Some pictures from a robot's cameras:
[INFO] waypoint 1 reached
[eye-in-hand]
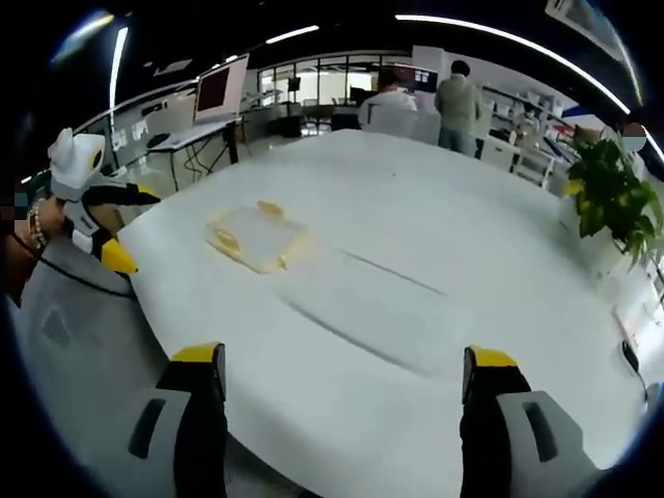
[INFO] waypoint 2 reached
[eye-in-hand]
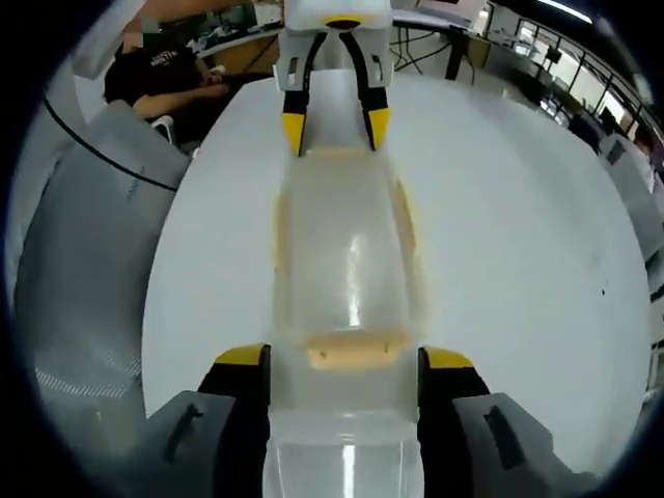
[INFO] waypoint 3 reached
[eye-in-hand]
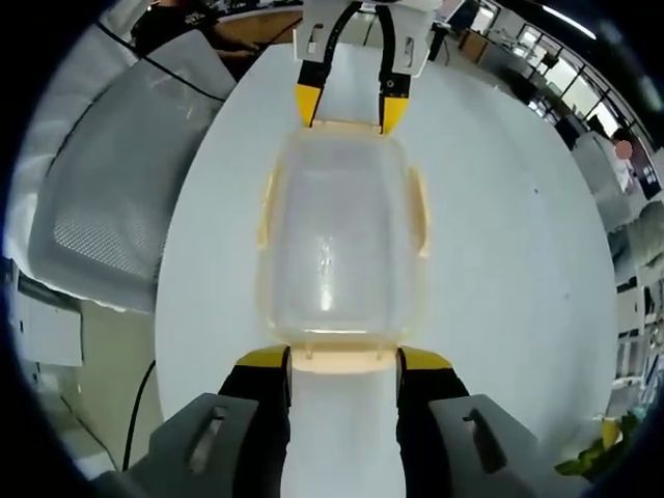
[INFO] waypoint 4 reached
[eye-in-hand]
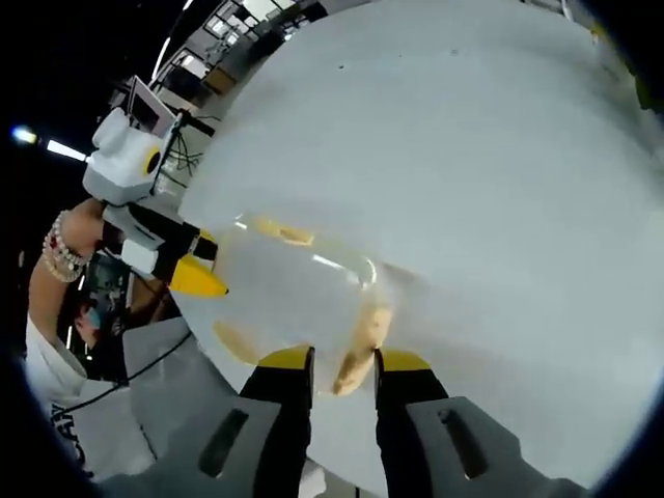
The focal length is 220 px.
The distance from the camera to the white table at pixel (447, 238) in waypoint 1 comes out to 34.4 cm.
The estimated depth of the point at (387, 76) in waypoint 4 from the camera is 25.2 cm.
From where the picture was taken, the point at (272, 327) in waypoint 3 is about 18.1 cm away.
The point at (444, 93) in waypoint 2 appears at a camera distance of 30.4 cm.
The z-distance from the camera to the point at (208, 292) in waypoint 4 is 15.4 cm.
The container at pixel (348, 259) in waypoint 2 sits 16.9 cm from the camera.
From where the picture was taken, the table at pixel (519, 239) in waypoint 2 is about 17.6 cm away.
